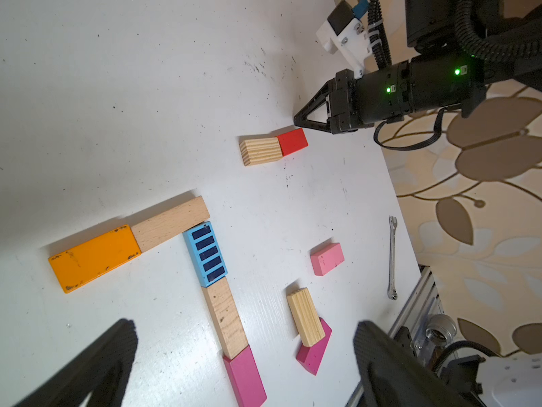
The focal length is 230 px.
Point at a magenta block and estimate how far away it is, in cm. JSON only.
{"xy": [244, 377], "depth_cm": 23.6}
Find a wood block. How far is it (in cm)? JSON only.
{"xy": [170, 223], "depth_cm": 21.9}
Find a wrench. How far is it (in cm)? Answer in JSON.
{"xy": [392, 257], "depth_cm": 47.5}
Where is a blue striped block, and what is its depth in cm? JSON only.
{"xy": [205, 253], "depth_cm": 23.3}
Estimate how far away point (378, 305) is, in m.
0.423
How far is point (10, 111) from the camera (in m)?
0.177
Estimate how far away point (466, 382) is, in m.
0.313
